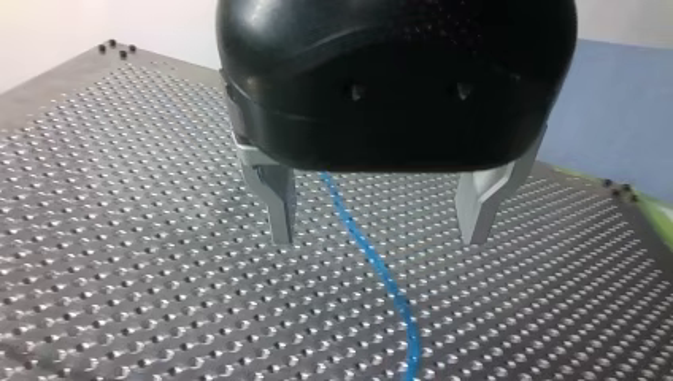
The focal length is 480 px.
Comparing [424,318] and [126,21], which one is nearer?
[424,318]

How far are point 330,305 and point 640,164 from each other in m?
0.71

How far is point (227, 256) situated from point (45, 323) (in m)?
0.14

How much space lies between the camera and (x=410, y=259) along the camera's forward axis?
1.543 feet

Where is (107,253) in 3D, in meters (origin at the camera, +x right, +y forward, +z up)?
(-0.185, 0.381, -0.038)

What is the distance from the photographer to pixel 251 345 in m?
0.34

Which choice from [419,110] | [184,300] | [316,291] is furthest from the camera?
[316,291]

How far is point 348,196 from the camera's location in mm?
535

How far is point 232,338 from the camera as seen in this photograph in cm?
34.4

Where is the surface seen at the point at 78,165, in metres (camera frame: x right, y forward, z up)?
(-0.252, 0.463, 0.038)

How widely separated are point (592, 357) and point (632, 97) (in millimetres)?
663

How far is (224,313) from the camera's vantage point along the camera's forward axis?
361mm

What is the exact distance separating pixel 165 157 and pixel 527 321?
1.282ft

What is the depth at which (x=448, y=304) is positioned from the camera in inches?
16.87

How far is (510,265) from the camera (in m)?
0.50

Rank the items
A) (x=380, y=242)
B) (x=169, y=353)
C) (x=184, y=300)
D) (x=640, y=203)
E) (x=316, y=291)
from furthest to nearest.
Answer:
(x=640, y=203), (x=380, y=242), (x=316, y=291), (x=184, y=300), (x=169, y=353)

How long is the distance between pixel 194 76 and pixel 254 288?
1.371ft

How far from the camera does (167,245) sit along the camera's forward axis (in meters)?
0.41

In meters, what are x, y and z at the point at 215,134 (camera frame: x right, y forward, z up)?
(-0.151, 0.575, 0.085)

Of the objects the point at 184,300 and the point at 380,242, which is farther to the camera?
the point at 380,242

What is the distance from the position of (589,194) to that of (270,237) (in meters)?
0.49

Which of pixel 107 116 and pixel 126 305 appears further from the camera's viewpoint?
pixel 107 116

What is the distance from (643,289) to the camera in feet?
1.71
